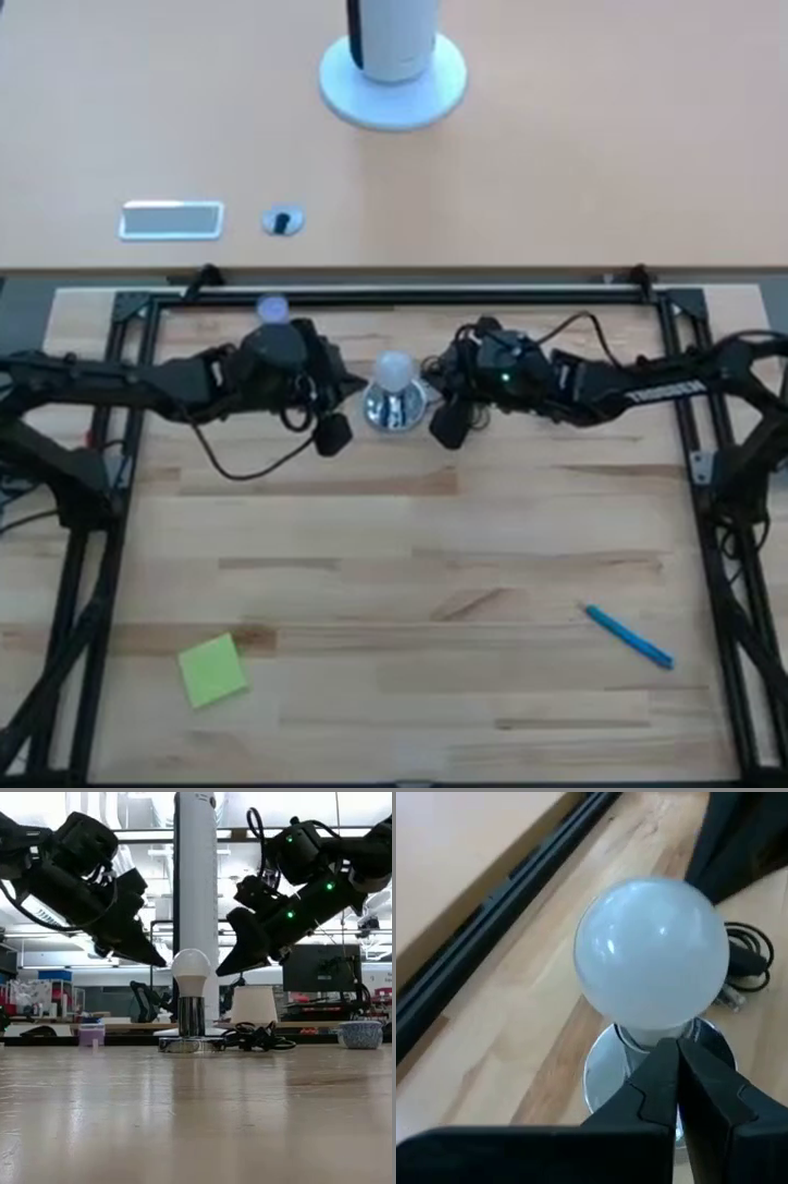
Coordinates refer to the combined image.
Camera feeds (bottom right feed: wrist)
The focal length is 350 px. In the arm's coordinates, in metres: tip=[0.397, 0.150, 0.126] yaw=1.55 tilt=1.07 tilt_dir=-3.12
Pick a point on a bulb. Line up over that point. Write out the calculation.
Bulb: at (652, 955)
Spot straight below the gripper: (678, 1165)
Gap right in the picture ~ -0.007 m
Gap up in the picture ~ 0.026 m
Picture right, in the arm's axes = (cos(yaw), sin(yaw)) = (cos(1.55), sin(1.55)) = (0.021, 1.000)
Picture up, in the arm's axes = (-sin(yaw), cos(yaw)) = (-1.000, 0.021)
Move = gap right * picture right + gap up * picture up = -0.007 * (0.021, 1.000) + 0.026 * (-1.000, 0.021) = (-0.026, -0.006) m
Goal = tip + move = (0.397, 0.150) + (-0.026, -0.006) = (0.371, 0.144) m
Length of the move = sqrt((-0.026)**2 + (-0.006)**2) = 0.027 m
Already lined up (within 0.02 m)? 0.027 >= 0.02, so no
